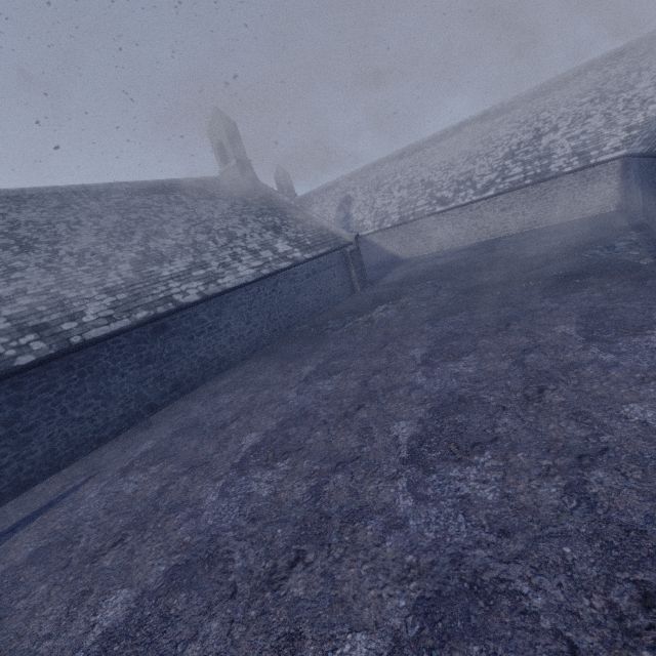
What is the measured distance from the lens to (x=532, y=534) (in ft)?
11.3

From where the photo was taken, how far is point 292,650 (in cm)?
311

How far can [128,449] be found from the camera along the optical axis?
8.55 m

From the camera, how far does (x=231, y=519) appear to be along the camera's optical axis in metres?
5.01

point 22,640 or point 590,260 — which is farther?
point 590,260

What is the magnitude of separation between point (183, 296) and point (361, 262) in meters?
11.2

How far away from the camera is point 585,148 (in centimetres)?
1931

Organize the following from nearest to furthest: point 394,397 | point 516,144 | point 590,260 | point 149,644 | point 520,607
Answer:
point 520,607 → point 149,644 → point 394,397 → point 590,260 → point 516,144

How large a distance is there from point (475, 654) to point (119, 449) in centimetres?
909

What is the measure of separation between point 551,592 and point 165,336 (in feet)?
36.5

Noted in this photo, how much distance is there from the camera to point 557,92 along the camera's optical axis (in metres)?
22.4

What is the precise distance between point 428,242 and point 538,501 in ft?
79.9

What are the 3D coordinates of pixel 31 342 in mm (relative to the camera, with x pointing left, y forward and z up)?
(7761, 8578, -389)

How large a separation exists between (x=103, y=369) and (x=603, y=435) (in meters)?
11.4

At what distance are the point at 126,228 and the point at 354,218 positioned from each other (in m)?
20.8

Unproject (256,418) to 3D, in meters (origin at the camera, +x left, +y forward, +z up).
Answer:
(1.73, 7.95, -2.20)

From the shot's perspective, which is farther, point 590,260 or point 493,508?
point 590,260

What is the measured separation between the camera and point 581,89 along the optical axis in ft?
69.8

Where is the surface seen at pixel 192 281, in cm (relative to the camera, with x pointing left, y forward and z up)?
(513, 1239, 176)

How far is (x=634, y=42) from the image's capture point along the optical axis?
20250 millimetres

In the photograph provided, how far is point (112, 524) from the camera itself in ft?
19.0

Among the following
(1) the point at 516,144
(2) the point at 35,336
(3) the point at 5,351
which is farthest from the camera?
(1) the point at 516,144

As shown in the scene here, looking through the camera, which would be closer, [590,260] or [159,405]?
[159,405]
